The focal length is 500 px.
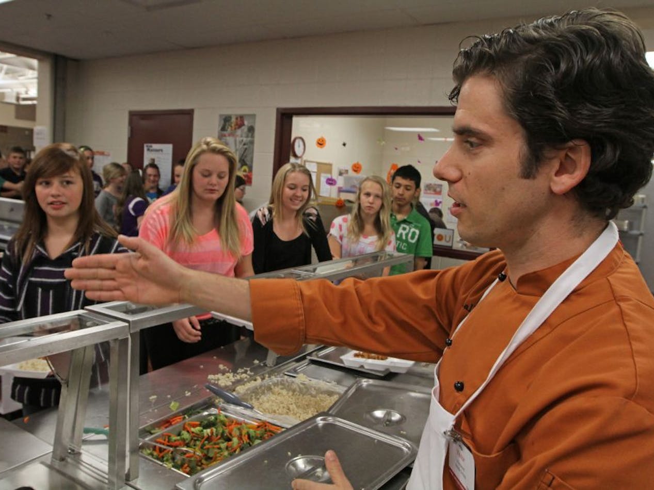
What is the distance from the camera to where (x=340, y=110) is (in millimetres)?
5240

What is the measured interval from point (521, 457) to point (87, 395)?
3.29 ft

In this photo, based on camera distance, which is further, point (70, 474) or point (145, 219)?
point (145, 219)

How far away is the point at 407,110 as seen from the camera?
4.87 m

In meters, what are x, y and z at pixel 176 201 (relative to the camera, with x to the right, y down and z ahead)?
(-0.76, -0.22, 2.50)

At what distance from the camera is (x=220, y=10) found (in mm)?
4721

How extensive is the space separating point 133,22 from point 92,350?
5195 mm

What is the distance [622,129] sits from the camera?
0.83 meters

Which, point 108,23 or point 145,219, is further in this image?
point 108,23

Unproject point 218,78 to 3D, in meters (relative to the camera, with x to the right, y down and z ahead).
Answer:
(-1.33, -2.05, 6.11)

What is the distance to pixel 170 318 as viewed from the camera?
1195 mm

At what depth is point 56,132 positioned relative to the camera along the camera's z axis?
736 centimetres

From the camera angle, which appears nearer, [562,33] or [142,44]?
[562,33]

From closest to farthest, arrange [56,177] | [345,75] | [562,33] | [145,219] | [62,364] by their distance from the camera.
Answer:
[562,33]
[62,364]
[56,177]
[145,219]
[345,75]

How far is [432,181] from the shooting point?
6118 millimetres

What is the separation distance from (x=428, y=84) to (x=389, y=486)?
415 cm

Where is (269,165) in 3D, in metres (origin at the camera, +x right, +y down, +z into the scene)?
(-0.66, -0.92, 5.77)

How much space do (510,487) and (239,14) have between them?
4.94m

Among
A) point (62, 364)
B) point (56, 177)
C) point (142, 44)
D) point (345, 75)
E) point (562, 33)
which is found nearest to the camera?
point (562, 33)

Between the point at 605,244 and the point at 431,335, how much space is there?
0.51 metres

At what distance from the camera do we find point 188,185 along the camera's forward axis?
2.55 meters

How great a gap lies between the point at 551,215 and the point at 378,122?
694 centimetres

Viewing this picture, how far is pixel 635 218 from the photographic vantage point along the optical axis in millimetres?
6728
